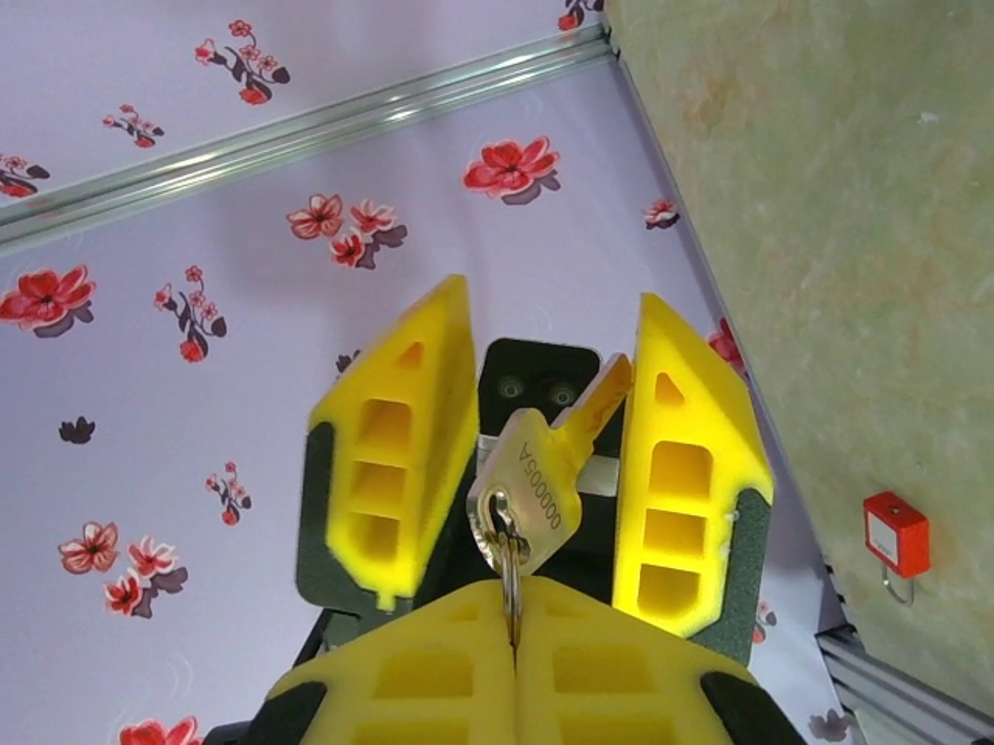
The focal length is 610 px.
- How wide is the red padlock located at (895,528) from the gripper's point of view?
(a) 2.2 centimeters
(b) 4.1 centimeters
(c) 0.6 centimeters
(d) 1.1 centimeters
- (b) 4.1 centimeters
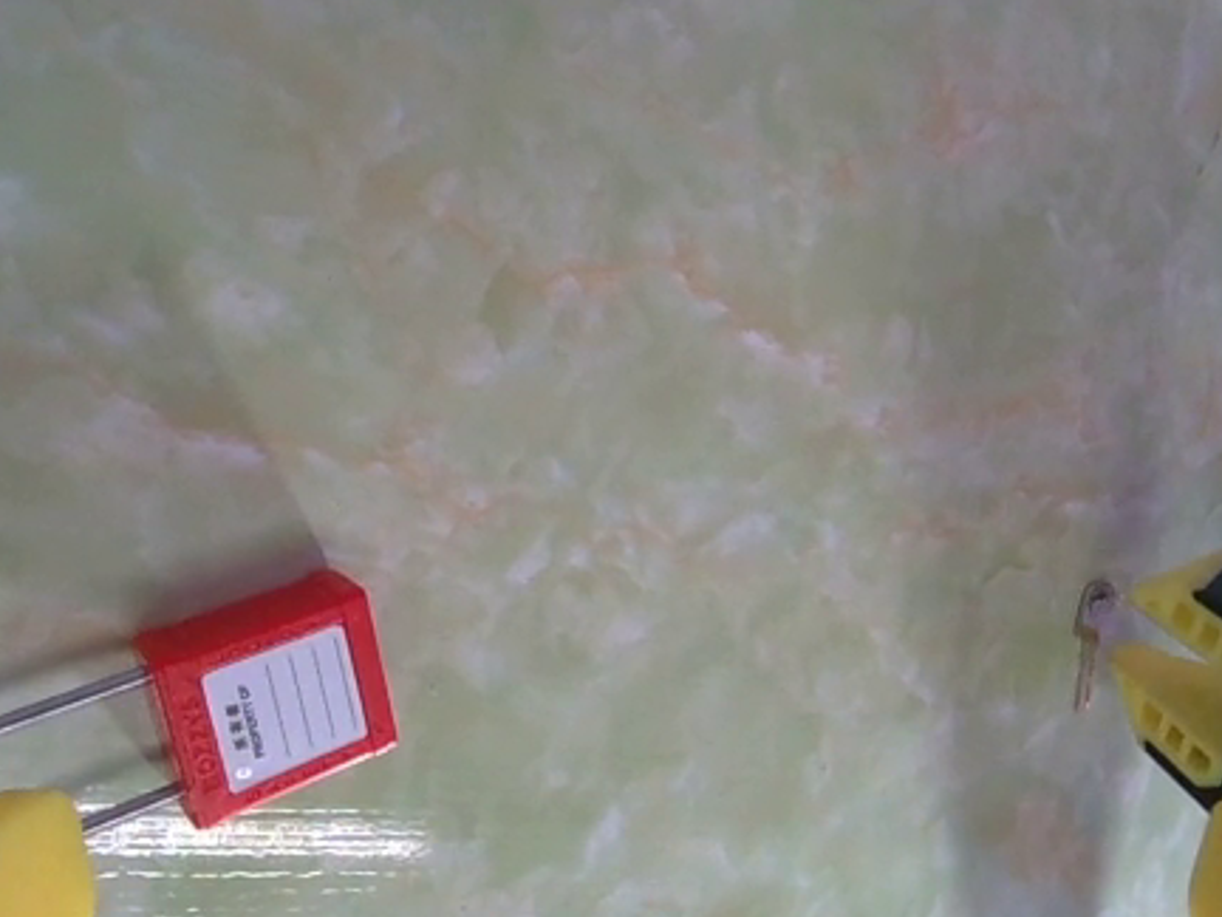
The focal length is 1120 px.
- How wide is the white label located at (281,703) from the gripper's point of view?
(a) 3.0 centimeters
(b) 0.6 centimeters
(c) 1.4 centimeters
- (a) 3.0 centimeters
